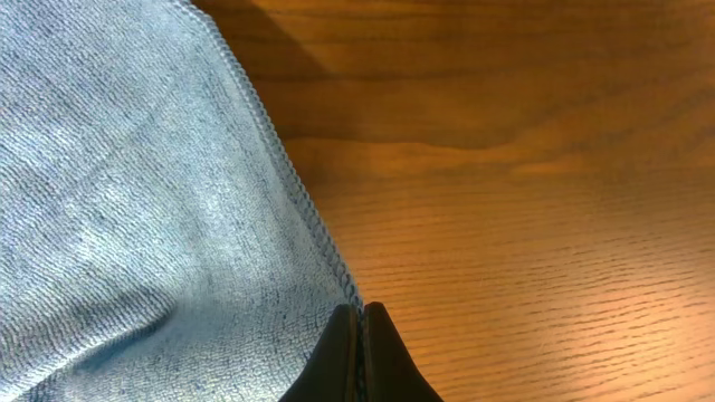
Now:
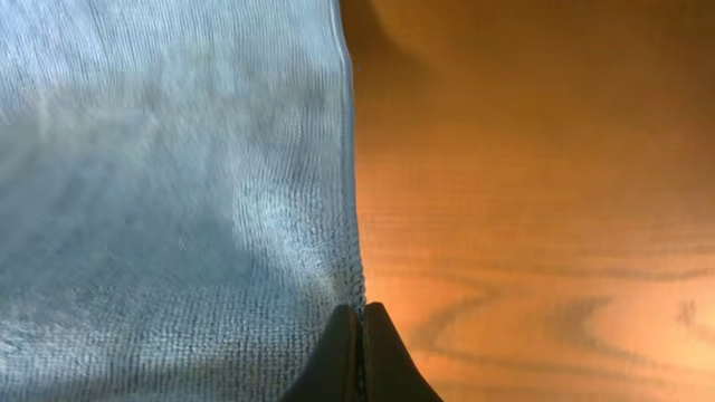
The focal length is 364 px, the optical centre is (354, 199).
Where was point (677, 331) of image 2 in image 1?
out of view
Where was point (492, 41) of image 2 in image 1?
[433, 235]
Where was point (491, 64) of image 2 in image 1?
[434, 256]
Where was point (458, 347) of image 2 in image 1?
out of view
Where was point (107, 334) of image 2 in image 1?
out of view
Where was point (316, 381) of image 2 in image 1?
on the gripper
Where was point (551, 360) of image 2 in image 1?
out of view
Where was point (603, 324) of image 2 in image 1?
out of view
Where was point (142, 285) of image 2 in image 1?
out of view
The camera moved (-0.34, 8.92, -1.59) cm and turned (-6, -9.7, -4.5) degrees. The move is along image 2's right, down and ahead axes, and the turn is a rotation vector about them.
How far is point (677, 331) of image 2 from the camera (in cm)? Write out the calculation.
Match in image 1: out of view, so can't triangulate
Estimated depth ≈ 23.2 cm
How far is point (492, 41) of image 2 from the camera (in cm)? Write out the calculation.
Match in image 1: (433, 235)
Lens distortion: small
Without the rotation = (433, 235) rotated by (6, 9.7, 4.5) degrees = (498, 206)
Parallax in y = 206 - 41 = 165 px
Pixels from centre = 206 - 199 = 7 px
Depth = (focal length * move down - pixels from centre * move ahead) / parallax = (364 * 8.92 - 7 * (-1.59)) / 165 = (3246.88 - (-11.13)) / 165 = 3258.01 / 165 = 19.7 cm
